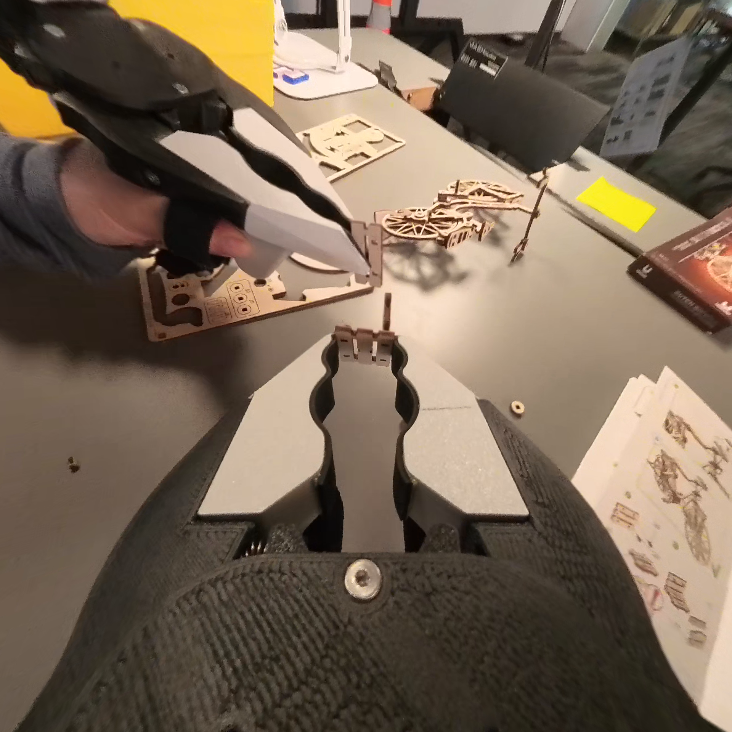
- Camera distance of the punched parts sheet at (237, 305)? Roughly is fine. Reply in plain English.
- It's 22cm away.
- The punched parts sheet at (237, 305) from pixel (228, 466), distance? Roughly is fine. Reply in plain English.
- Close to 18cm.
- From where this photo was taken, how far away is pixel (228, 466)? Roughly is fine. Reply in plain English.
- Roughly 7cm from the viewpoint.
- Depth check: is pixel (292, 81) in front of pixel (54, 193) from the camera's point of view? (yes/no)
- no
- How much distance lies between pixel (488, 382) and pixel (648, 147), point to point? Roughly is fine. Reply in plain English.
- About 224cm.
